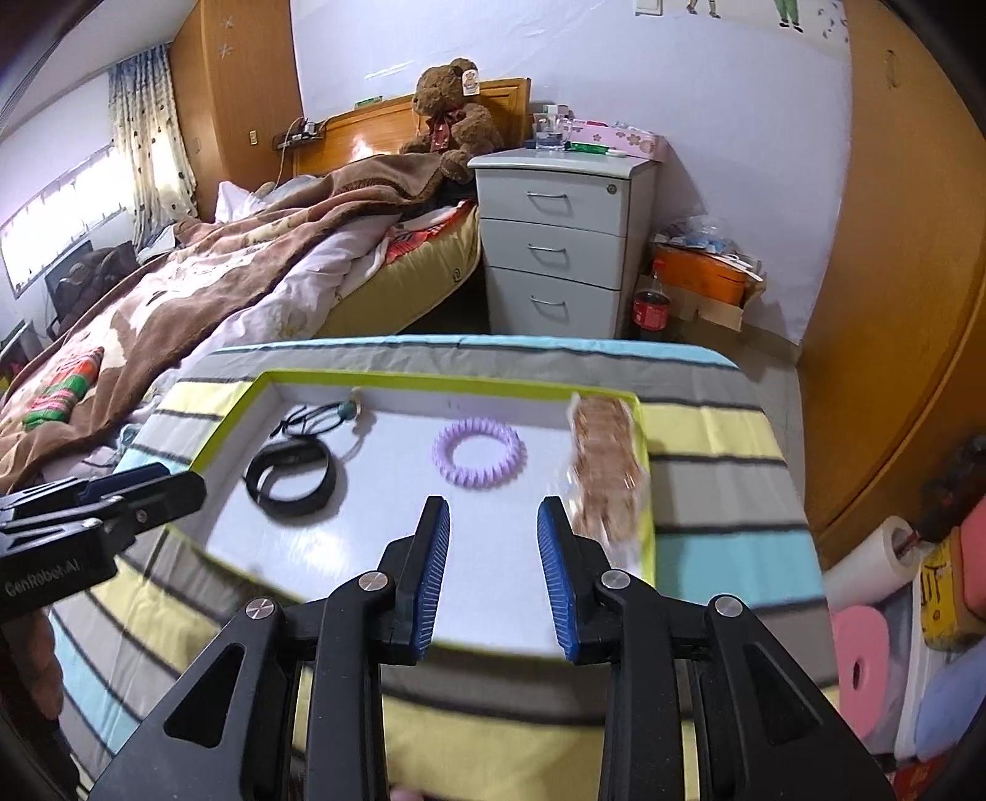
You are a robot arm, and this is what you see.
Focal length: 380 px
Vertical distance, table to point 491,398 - 0.8 in.
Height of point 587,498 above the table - 1.8 in.
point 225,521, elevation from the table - 0.0 in.
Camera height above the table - 7.2 in.
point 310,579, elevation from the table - 0.0 in.
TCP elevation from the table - 2.5 in.
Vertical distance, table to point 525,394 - 0.9 in.
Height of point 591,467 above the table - 1.9 in.
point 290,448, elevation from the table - 0.7 in.
